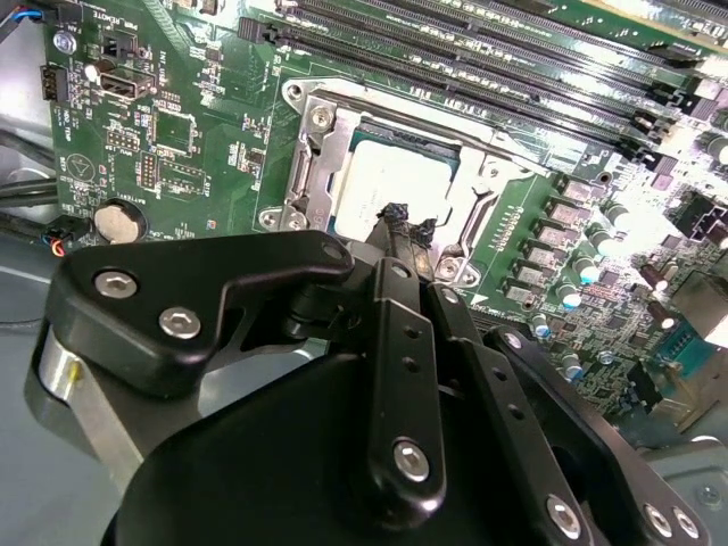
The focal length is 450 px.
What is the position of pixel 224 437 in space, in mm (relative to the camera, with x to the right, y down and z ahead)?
(-19, 23, 62)

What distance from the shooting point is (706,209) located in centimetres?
17.2

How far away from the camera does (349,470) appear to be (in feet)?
0.212

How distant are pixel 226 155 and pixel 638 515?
0.175 metres

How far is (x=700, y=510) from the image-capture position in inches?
6.72

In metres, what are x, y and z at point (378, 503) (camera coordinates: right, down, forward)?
(0.002, 0.030, 0.059)

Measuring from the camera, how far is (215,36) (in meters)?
0.163

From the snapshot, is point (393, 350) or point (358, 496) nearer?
point (358, 496)

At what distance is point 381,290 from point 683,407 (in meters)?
0.183

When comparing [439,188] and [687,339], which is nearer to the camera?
[439,188]

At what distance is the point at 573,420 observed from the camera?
97mm

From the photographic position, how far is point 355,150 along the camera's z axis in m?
0.172

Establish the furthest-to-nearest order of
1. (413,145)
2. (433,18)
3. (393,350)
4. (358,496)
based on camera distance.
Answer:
(413,145)
(433,18)
(393,350)
(358,496)

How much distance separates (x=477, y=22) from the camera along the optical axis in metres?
0.150

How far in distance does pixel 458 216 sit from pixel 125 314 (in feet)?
0.467

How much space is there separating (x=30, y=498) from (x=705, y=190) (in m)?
0.268

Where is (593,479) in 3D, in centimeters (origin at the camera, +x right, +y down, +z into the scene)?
(4.6, 4.2, 8.9)

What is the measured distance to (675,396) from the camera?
0.206 metres

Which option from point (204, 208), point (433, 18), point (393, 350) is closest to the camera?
point (393, 350)

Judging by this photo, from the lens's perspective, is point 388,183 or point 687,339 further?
point 687,339

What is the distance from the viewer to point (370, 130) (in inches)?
6.78

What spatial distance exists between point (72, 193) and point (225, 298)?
0.165m

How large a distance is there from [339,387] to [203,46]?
0.474ft
